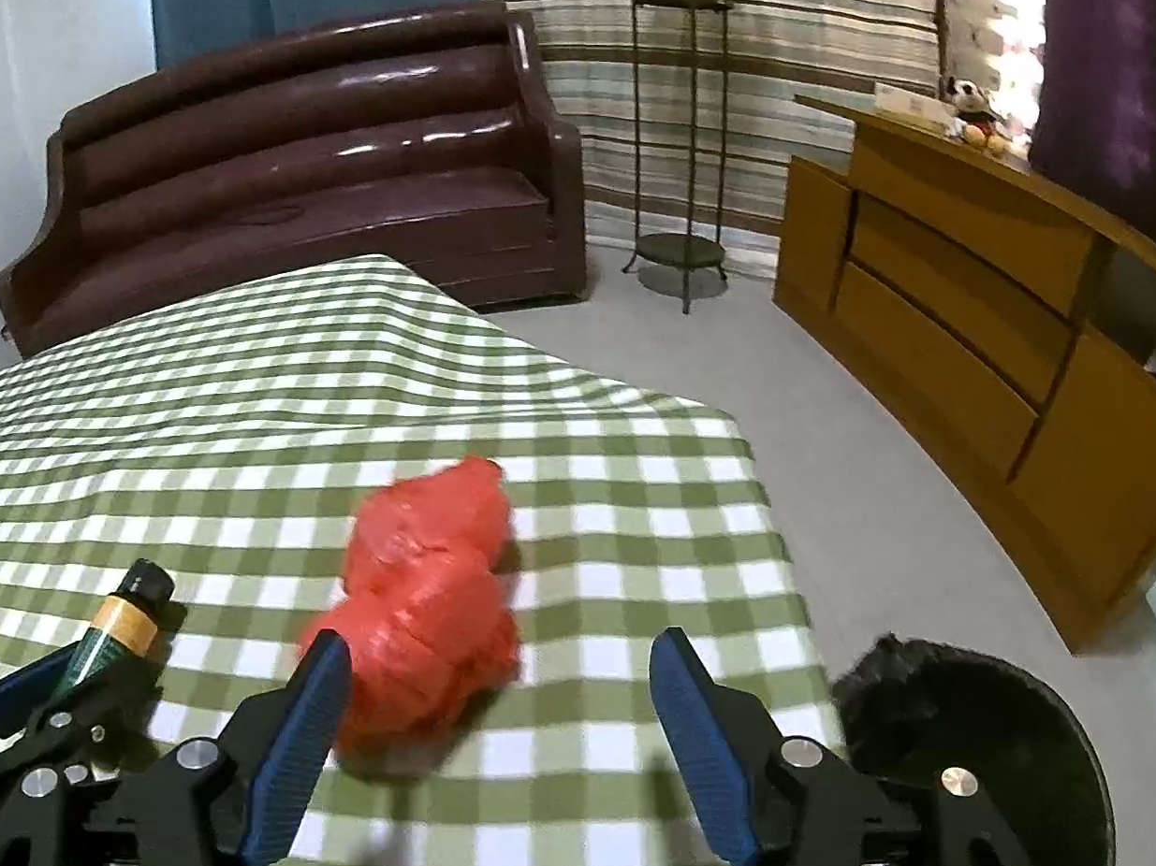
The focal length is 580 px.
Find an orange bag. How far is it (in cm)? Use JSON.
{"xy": [426, 625], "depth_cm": 14.1}
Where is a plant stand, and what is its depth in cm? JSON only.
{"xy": [686, 252], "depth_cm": 154.0}
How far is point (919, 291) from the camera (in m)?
0.956
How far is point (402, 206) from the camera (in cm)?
147.6
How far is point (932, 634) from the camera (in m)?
0.753
